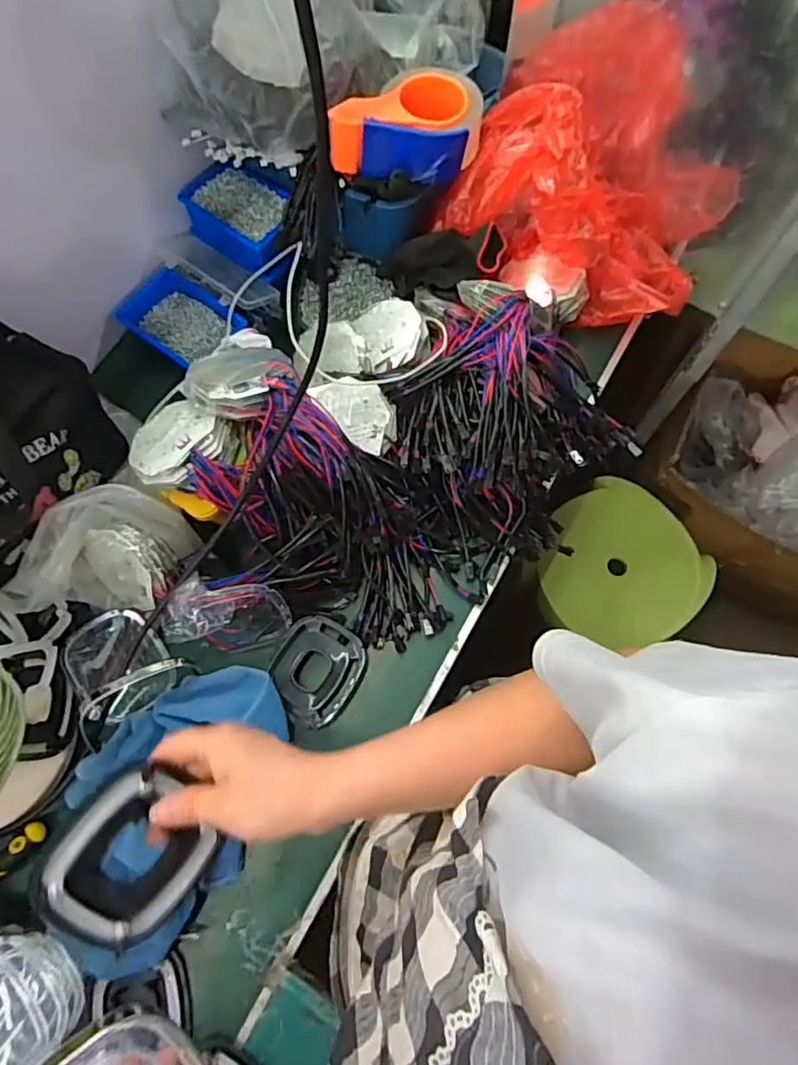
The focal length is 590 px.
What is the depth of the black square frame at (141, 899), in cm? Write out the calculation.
Edges: (185, 775), (54, 930)
True size ≈ 13.1 cm
Size in the image = √((185 − 54)² + (930 − 775)²) = 203 px
Depth = focal length × true size / size in the image = 590 × 13.1 / 203 = 38.1 cm
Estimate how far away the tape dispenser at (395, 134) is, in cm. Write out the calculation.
Edges: (329, 127), (481, 127)
True size ≈ 17.0 cm
Size in the image = 481 − 329 = 152 px
Depth = focal length × true size / size in the image = 590 × 17.0 / 152 = 66.0 cm
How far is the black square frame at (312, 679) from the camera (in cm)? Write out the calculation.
Edges: (350, 630), (293, 724)
True size ≈ 12.0 cm
Size in the image = √((350 − 293)² + (724 − 630)²) = 110 px
Depth = focal length × true size / size in the image = 590 × 12.0 / 110 = 64.4 cm
